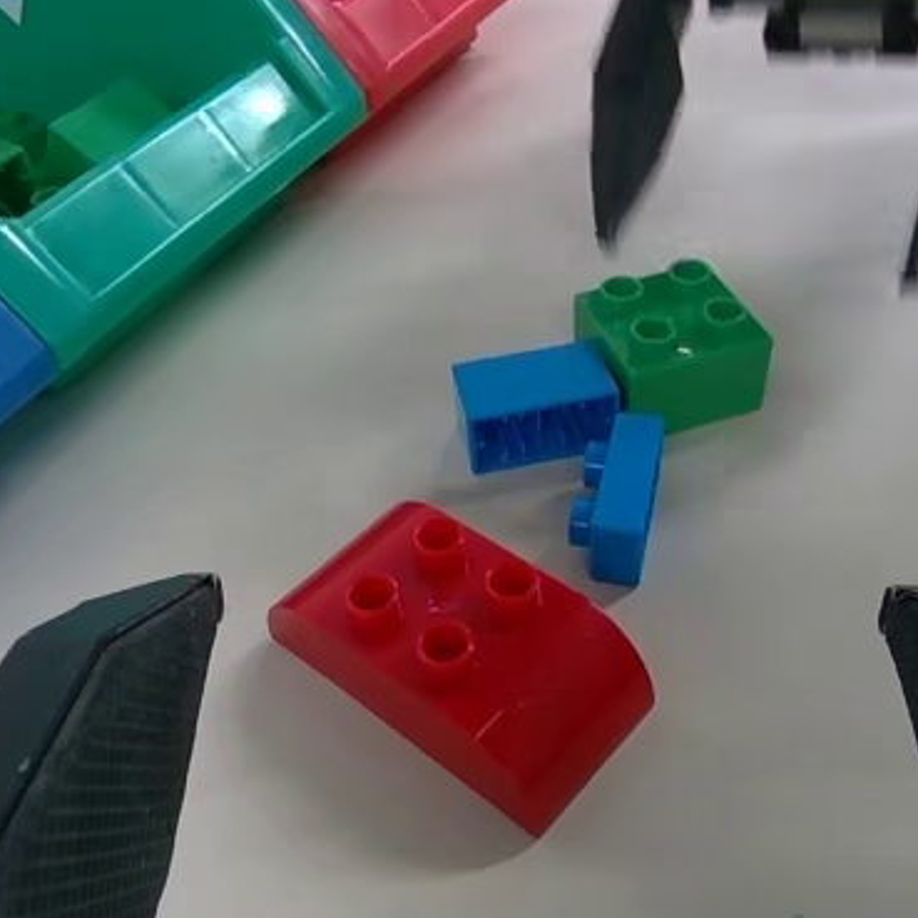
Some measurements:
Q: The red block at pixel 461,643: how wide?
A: 3.4 centimetres
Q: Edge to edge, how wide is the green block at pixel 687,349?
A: 3.2 centimetres
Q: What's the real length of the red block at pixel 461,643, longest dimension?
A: 5.6 centimetres
